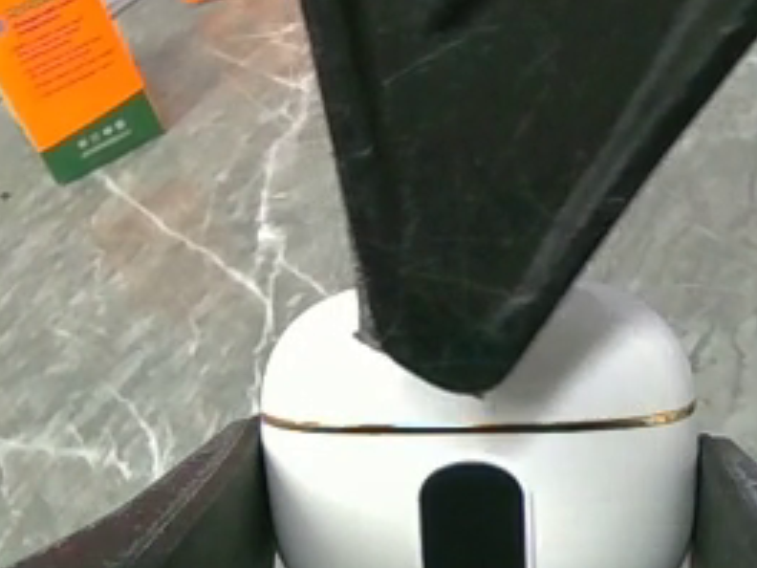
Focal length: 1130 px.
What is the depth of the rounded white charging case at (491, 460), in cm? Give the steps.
Actual size ≈ 5.0 cm
Edges: (269, 469), (696, 453)
Size in the image = √((696 − 269)² + (469 − 453)²) = 427 px
Depth = focal length × actual size / size in the image = 1130 × 5.0 / 427 = 13.2 cm
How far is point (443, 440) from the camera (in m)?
0.13
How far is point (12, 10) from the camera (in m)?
0.56
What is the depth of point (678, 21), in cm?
9.7
